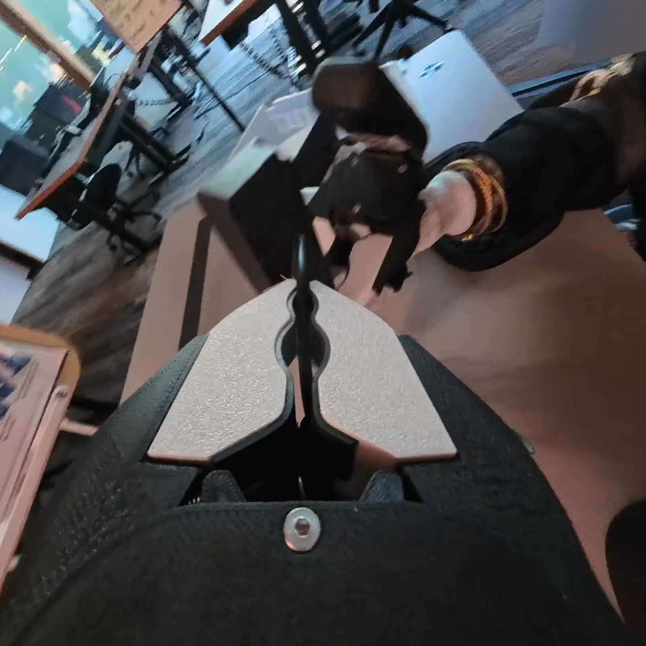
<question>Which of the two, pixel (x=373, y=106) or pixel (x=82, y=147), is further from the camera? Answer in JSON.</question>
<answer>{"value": "pixel (x=82, y=147)"}</answer>
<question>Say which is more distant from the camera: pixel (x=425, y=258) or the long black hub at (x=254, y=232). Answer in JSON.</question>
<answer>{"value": "pixel (x=425, y=258)"}</answer>
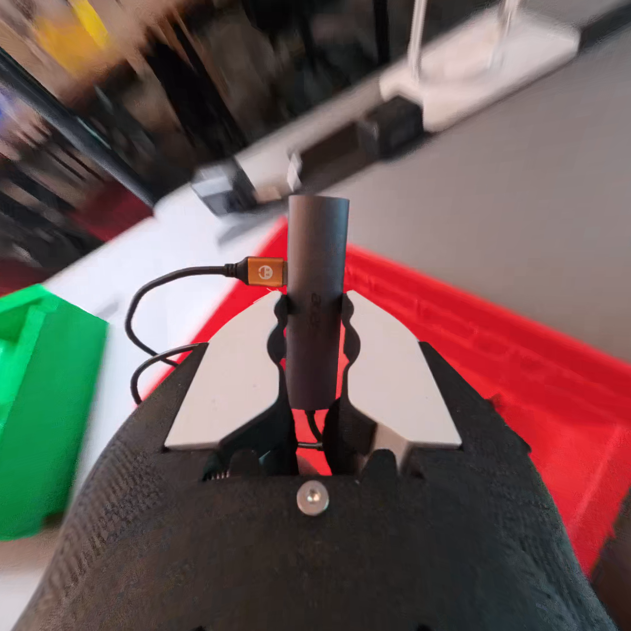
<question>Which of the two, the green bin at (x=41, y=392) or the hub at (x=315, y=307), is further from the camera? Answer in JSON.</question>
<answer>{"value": "green bin"}</answer>
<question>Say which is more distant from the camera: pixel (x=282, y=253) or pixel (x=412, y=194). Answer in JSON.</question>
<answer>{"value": "pixel (x=412, y=194)"}</answer>
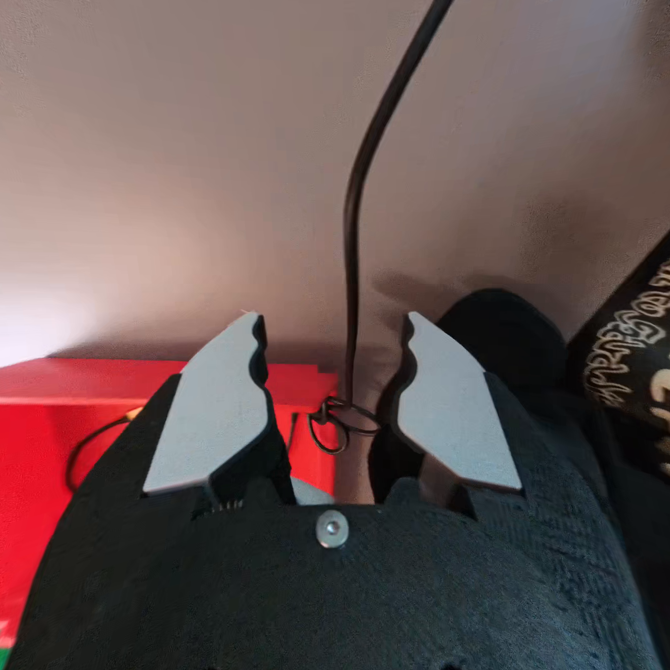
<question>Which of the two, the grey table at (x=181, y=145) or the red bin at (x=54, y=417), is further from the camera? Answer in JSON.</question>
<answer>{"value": "red bin"}</answer>
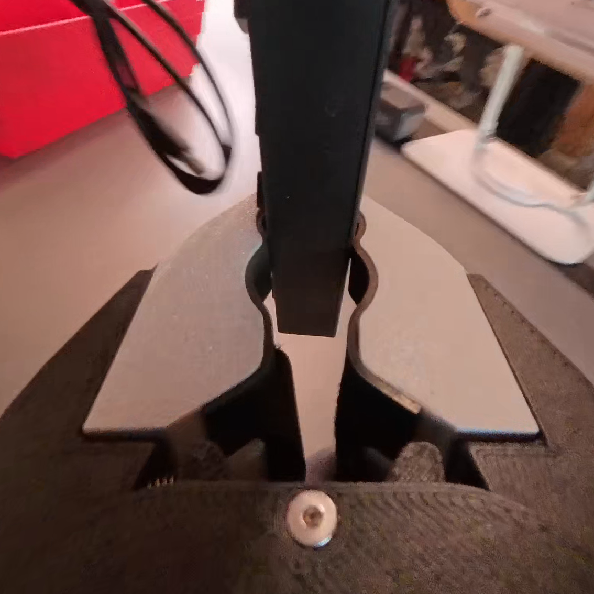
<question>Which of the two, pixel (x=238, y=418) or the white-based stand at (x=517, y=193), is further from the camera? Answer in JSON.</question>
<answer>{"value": "white-based stand at (x=517, y=193)"}</answer>
